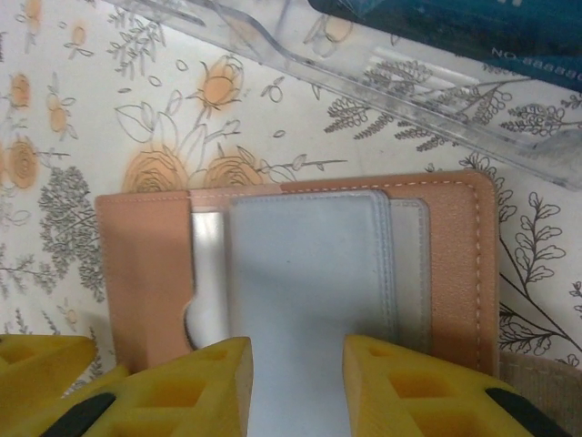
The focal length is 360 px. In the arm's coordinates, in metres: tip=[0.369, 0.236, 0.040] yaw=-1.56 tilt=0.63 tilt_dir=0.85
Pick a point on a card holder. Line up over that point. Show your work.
Card holder: pixel (446, 273)
Where the gripper would land: (322, 334)
Error right in the picture ~ 0.034 m
Error up in the picture ~ 0.021 m
Picture right, in the arm's axes = (cos(yaw), sin(yaw)) = (cos(-1.56), sin(-1.56)) = (0.011, -1.000)
Picture up, in the arm's axes = (-sin(yaw), cos(yaw)) = (1.000, 0.011)
Move = error right * picture right + error up * picture up = 0.034 * (0.011, -1.000) + 0.021 * (1.000, 0.011) = (0.021, -0.034) m
New position = tip + move = (0.369, 0.236) + (0.021, -0.034) = (0.390, 0.202) m
Length of the move = sqrt(0.021**2 + (-0.034)**2) = 0.040 m
Lined up to begin with (within 0.02 m)? 0.040 >= 0.02, so no
